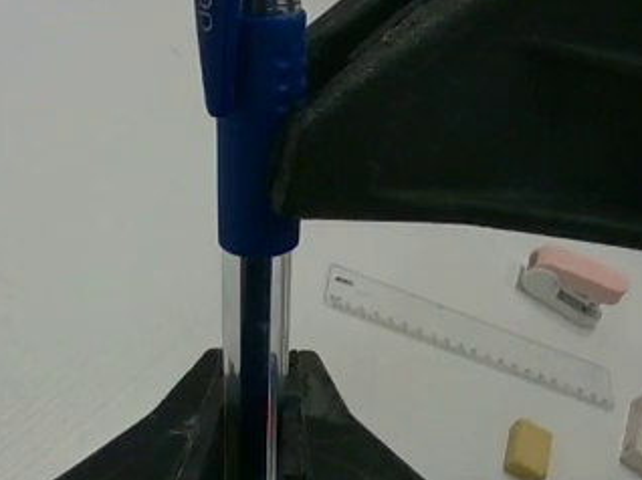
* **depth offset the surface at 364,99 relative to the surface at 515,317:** -45 cm
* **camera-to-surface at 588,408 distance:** 51 cm
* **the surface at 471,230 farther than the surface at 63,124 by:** 10 cm
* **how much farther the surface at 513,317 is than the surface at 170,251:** 8 cm
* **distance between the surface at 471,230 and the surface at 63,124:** 29 cm
